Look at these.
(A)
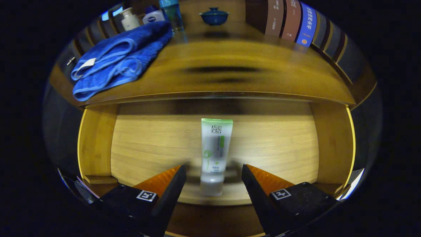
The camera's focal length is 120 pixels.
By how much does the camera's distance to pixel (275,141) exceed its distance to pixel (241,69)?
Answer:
about 6.1 cm
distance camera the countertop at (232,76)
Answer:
about 11.3 cm
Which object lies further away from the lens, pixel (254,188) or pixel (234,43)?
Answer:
pixel (234,43)
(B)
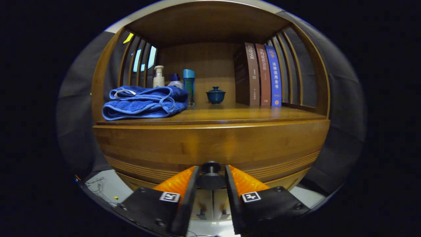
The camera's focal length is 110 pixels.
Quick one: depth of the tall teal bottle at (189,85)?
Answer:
about 32.8 cm
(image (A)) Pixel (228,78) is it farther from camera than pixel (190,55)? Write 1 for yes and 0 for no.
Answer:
0
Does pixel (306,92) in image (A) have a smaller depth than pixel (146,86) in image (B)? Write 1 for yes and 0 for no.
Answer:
1
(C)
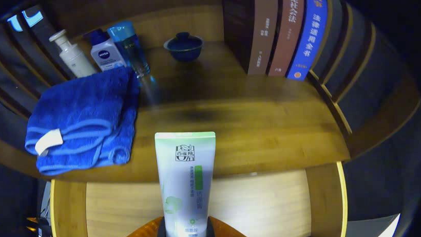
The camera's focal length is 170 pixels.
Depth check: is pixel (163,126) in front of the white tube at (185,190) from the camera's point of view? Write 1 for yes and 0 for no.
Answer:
0
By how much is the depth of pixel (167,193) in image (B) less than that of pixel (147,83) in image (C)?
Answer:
18.1 cm
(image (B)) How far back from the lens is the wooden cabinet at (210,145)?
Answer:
about 13.4 cm
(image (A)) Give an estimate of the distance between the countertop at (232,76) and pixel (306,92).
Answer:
about 9.1 cm
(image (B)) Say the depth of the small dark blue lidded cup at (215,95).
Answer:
about 35.2 cm
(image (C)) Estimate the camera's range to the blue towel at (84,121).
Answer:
about 16.4 cm
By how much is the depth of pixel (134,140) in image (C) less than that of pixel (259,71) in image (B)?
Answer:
10.8 cm
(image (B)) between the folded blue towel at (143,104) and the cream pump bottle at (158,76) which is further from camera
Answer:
the cream pump bottle
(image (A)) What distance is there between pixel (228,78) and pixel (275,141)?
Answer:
about 14.7 cm
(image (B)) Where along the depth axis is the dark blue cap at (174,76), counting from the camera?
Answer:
about 33.6 cm
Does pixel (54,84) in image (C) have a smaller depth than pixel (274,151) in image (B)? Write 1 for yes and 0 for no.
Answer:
0
